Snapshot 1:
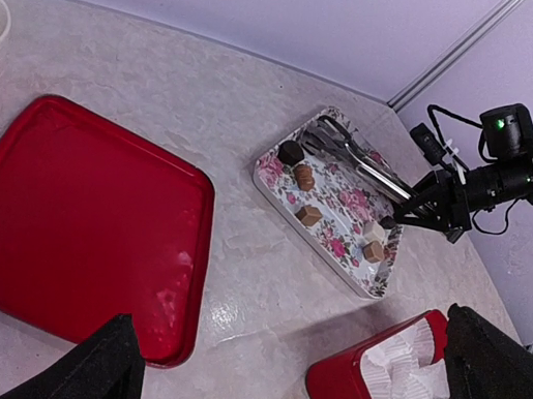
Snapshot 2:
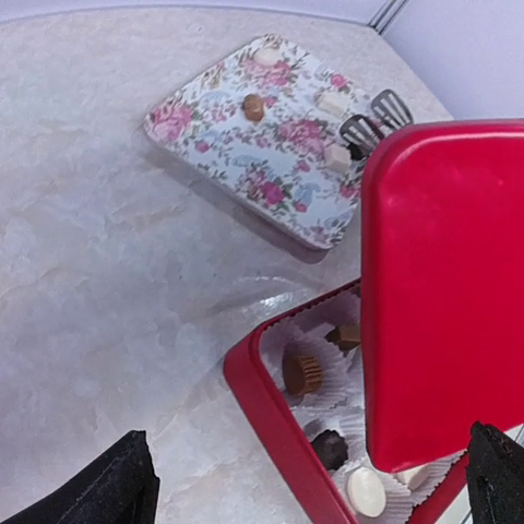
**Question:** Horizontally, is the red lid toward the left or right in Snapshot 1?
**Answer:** Left.

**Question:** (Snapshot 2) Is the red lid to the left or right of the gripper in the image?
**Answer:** Right.

